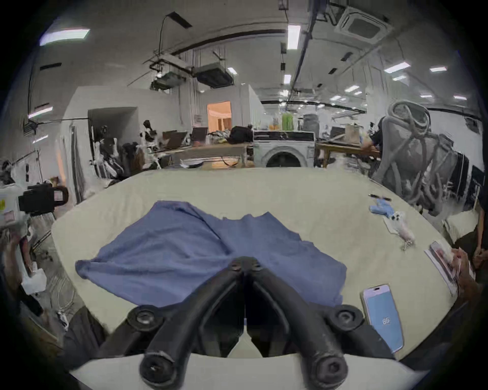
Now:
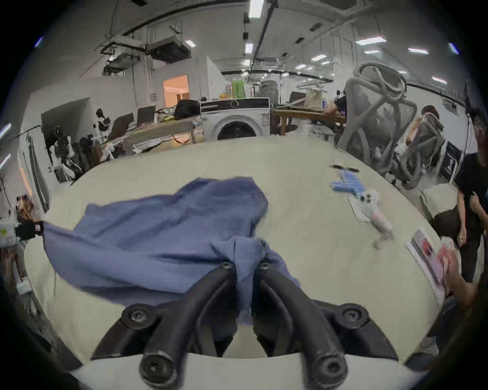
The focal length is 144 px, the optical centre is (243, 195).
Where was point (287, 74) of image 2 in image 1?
[322, 105]
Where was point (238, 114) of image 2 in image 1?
[286, 145]
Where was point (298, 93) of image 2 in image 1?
[337, 127]
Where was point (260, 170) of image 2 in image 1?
[315, 195]
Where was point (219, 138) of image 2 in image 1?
[267, 165]
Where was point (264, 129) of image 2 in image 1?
[309, 161]
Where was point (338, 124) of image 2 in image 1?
[371, 158]
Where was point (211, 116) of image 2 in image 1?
[263, 144]
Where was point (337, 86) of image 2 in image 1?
[370, 118]
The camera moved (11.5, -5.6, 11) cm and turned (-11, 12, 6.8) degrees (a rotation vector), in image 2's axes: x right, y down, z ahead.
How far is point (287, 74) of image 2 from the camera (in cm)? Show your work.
In image 1: (322, 105)
Lens distortion: too large to triangulate
Estimated depth ≈ 552.3 cm
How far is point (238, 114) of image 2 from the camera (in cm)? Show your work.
In image 1: (286, 145)
Lens distortion: too large to triangulate
Estimated depth ≈ 107.4 cm
